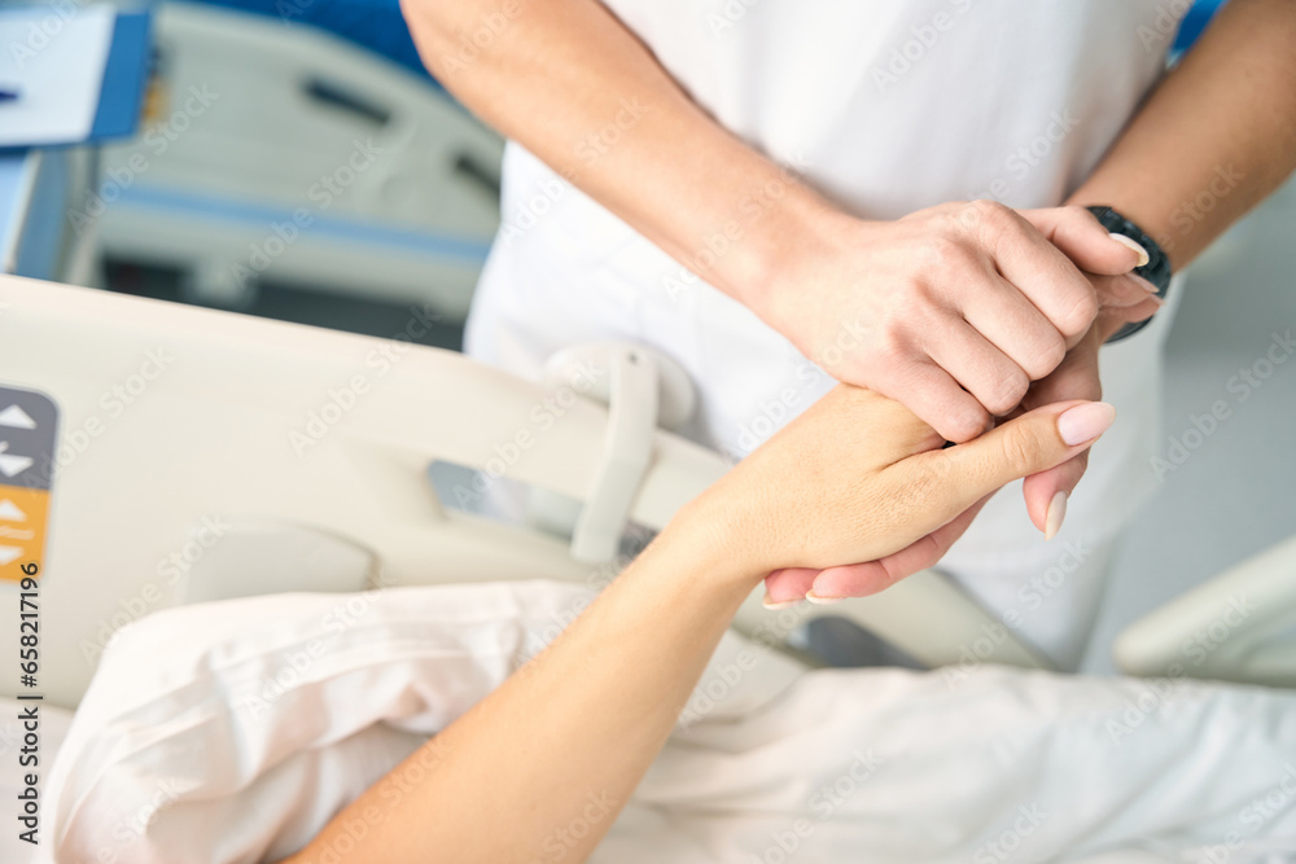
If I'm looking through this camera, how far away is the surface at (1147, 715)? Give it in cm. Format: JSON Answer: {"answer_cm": 61.5}
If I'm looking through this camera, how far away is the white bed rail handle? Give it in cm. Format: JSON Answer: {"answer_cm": 58.6}
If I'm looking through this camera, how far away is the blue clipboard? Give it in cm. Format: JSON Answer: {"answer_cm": 90.1}
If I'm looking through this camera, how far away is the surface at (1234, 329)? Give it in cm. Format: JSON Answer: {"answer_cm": 106.4}
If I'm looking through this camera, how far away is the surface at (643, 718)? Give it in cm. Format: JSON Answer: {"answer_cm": 52.6}
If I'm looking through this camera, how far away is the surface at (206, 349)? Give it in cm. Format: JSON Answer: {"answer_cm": 54.5}
